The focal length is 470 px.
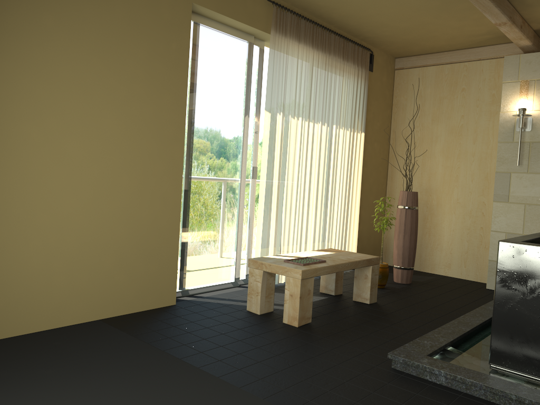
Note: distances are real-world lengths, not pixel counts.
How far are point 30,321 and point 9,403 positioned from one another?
0.91 meters

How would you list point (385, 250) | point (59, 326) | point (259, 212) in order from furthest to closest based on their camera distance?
point (385, 250) > point (259, 212) > point (59, 326)

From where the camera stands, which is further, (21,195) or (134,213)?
(134,213)

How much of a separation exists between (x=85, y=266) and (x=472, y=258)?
13.8 ft

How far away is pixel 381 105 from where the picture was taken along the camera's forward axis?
5807 millimetres

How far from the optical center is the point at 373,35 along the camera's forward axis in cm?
514

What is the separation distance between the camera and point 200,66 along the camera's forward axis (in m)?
3.86

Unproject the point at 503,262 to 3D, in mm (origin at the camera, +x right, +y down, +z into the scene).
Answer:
(1298, 372, 2600)

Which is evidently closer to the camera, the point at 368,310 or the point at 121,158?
the point at 121,158

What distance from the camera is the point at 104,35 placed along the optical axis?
3035 millimetres

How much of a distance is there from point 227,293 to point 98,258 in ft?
4.23

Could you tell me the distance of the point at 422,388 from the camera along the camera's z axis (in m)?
2.37

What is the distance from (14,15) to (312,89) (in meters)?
2.77

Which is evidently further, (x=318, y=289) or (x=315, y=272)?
(x=318, y=289)

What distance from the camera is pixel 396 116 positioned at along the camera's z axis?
5.97 m

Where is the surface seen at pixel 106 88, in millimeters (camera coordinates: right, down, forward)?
(-1073, -700, 3074)

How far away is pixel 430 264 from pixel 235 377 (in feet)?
12.8

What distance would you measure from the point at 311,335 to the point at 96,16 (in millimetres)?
2492

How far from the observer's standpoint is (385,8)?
4329 mm

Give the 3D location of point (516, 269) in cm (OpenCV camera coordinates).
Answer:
(134, 40, 256)

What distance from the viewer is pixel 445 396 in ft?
7.54

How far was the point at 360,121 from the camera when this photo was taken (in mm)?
5415

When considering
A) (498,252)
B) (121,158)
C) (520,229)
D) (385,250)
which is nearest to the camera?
(498,252)
